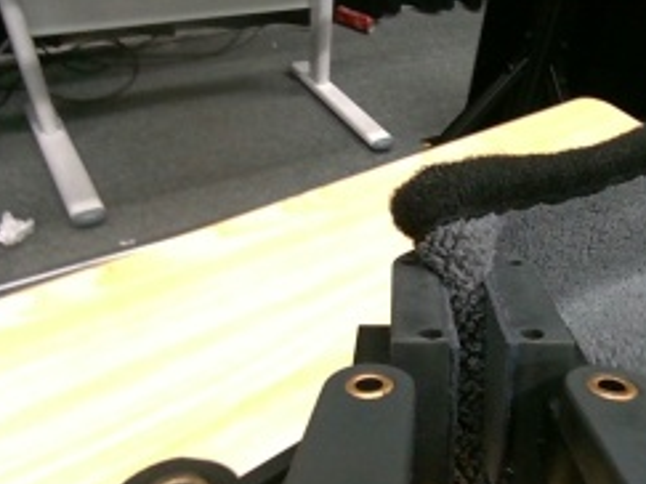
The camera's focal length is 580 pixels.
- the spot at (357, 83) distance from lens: 184.2 centimeters
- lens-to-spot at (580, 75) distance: 127.3 centimeters
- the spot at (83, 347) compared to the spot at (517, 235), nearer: the spot at (517, 235)
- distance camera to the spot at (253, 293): 33.9 centimeters
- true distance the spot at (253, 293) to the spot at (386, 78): 165.4 centimeters
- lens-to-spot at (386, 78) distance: 187.5 centimeters
